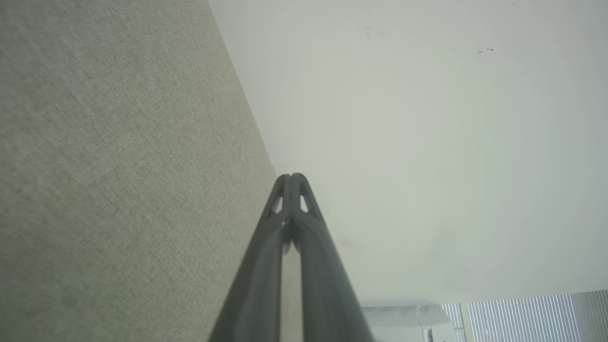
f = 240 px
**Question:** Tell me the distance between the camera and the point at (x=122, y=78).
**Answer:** roughly 16.7 centimeters

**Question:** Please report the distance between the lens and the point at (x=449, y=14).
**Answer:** roughly 49.8 centimeters

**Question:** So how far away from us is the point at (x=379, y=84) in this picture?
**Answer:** roughly 59.2 centimeters

